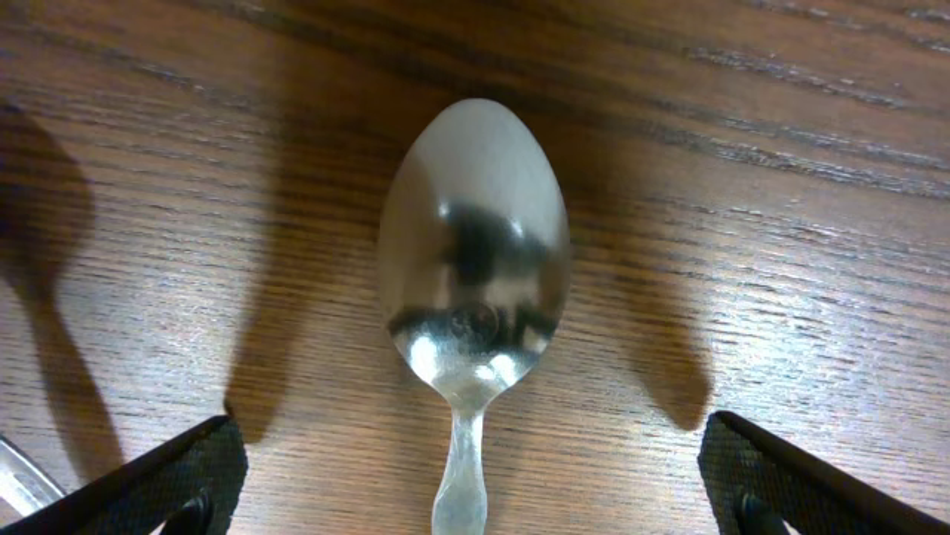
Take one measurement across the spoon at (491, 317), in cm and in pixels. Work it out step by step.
True size ≈ 2.7 cm
Edge pixels: (385, 317), (558, 317)
Apparent size = 558 − 385 = 173 px
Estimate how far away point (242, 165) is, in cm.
7.1
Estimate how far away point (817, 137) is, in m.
0.071
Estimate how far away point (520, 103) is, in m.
0.068
